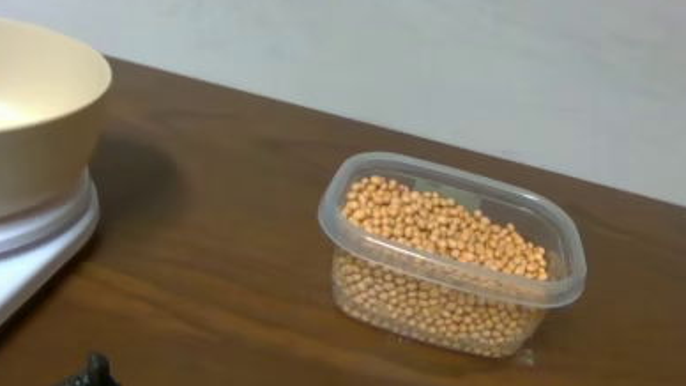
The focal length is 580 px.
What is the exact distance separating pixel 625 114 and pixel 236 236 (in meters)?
0.418

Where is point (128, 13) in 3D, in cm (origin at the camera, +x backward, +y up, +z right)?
(-61.1, 18.2, -21.7)

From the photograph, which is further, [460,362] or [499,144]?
[499,144]

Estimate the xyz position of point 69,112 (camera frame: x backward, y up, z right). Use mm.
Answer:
(-298, 39, -134)

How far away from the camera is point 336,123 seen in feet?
1.973

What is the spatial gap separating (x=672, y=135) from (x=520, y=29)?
0.659 feet

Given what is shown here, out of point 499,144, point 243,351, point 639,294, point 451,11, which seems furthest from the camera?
point 499,144

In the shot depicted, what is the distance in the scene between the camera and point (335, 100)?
61.9 centimetres

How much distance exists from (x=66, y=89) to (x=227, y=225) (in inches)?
5.22

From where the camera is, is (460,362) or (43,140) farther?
(460,362)

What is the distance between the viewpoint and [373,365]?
32.4 cm

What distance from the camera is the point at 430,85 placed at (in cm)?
59.3

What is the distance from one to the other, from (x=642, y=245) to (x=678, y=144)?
153 millimetres

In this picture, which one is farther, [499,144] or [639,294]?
[499,144]

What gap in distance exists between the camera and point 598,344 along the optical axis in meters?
0.369

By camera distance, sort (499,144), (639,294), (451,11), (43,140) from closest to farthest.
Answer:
(43,140) < (639,294) < (451,11) < (499,144)

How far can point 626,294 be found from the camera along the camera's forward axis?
1.394 ft

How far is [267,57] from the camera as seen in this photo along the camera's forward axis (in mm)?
609

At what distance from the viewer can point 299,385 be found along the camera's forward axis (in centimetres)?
30.4

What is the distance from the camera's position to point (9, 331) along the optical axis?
30.8 centimetres

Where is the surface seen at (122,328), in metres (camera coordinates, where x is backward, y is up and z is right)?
(-0.320, -0.073, -0.118)

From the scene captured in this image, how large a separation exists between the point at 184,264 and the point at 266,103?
0.277 meters

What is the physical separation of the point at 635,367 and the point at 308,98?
411 mm
